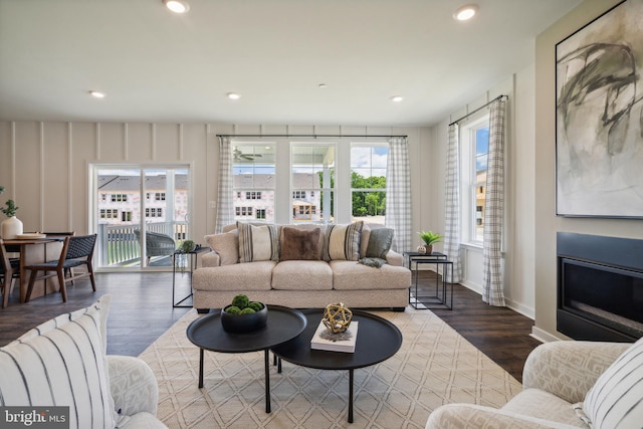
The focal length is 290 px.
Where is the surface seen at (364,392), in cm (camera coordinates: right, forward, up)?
(26, 175, -108)

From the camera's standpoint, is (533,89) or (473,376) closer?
(473,376)

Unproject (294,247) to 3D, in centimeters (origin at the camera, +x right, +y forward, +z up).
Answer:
(-32, 353, -40)

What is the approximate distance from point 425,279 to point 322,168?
2571mm

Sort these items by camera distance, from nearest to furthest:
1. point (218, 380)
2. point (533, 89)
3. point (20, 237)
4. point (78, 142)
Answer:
point (218, 380) < point (533, 89) < point (20, 237) < point (78, 142)

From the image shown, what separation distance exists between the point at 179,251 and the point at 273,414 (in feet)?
7.83

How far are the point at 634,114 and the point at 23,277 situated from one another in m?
5.80

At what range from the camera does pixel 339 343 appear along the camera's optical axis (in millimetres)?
1635

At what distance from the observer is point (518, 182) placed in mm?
3197

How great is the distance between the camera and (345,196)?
5219 millimetres

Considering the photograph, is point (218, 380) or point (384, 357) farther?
point (218, 380)

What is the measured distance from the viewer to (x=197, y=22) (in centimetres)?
229

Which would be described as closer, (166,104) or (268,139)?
(166,104)

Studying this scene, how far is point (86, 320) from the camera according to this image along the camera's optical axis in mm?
862

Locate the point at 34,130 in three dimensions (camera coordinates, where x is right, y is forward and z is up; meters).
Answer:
(-4.83, 4.88, 1.42)

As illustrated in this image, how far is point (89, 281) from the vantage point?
15.0ft

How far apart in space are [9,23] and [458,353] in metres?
4.39

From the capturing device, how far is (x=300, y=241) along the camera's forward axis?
3553mm

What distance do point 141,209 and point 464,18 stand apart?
17.8 feet

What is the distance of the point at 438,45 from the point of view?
261 cm

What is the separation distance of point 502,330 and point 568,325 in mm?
585

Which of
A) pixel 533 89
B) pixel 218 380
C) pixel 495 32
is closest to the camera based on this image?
pixel 218 380

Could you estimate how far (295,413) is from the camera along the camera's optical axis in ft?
5.16
